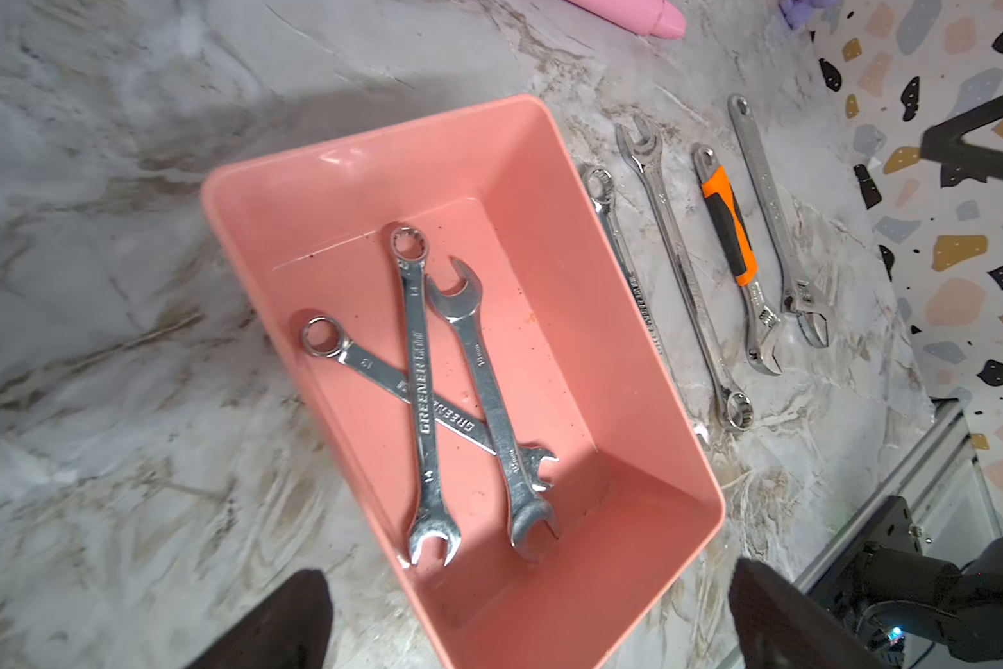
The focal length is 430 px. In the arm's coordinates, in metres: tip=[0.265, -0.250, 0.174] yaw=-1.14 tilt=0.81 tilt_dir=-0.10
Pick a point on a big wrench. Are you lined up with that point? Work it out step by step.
Big wrench: at (433, 523)
Spot straight below the gripper: (393, 498)
Error right in the picture ≈ 0.021 m
Error up in the picture ≈ -0.012 m
Picture right, in the arm's axes = (cos(yaw), sin(yaw)) = (cos(-1.14), sin(-1.14)) = (0.418, -0.909)
Picture up, in the arm's axes = (-sin(yaw), cos(yaw)) = (0.909, 0.418)
Move = error right * picture right + error up * picture up = 0.021 * (0.418, -0.909) + (-0.012) * (0.909, 0.418) = (-0.002, -0.024) m
Goal = tip + move = (0.265, -0.250) + (-0.002, -0.024) = (0.263, -0.274) m
Length of the move = sqrt((-0.002)^2 + (-0.024)^2) = 0.024 m
Lined up (within 0.02 m)? 0.024 >= 0.02, so no
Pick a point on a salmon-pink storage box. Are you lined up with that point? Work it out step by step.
Salmon-pink storage box: at (472, 176)
Spot straight below the gripper: (393, 498)
Error right in the picture ≈ 0.027 m
Error up in the picture ≈ 0.169 m
Picture right, in the arm's axes = (cos(yaw), sin(yaw)) = (cos(-1.14), sin(-1.14)) = (0.418, -0.909)
Picture up, in the arm's axes = (-sin(yaw), cos(yaw)) = (0.909, 0.418)
Move = error right * picture right + error up * picture up = 0.027 * (0.418, -0.909) + 0.169 * (0.909, 0.418) = (0.165, 0.046) m
Goal = tip + move = (0.265, -0.250) + (0.165, 0.046) = (0.430, -0.204) m
Length of the move = sqrt(0.165^2 + 0.046^2) = 0.171 m
Lined up (within 0.02 m)? 0.171 >= 0.02, so no
